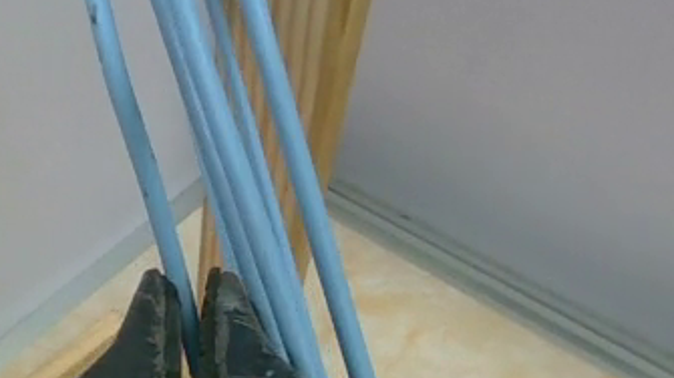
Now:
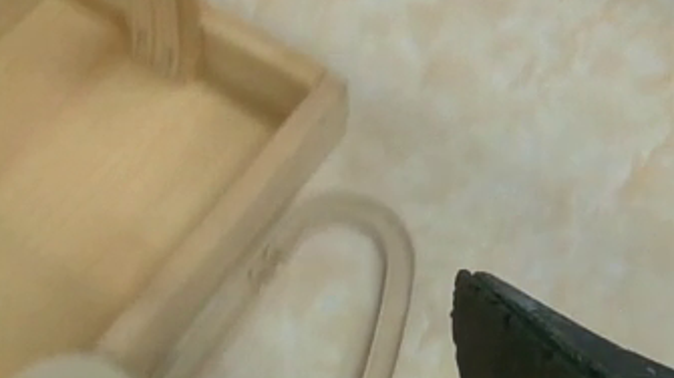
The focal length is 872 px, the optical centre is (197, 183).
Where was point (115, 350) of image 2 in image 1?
out of view
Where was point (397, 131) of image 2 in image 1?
out of view
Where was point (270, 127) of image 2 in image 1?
out of view
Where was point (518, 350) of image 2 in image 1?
on the gripper
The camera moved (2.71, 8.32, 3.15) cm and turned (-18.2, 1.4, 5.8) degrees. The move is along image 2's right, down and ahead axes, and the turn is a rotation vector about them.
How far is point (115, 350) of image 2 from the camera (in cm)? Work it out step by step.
Match in image 1: out of view, so can't triangulate
Depth ≈ 41.5 cm
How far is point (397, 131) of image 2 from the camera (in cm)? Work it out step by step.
Match in image 1: out of view, so can't triangulate
Depth ≈ 51.4 cm
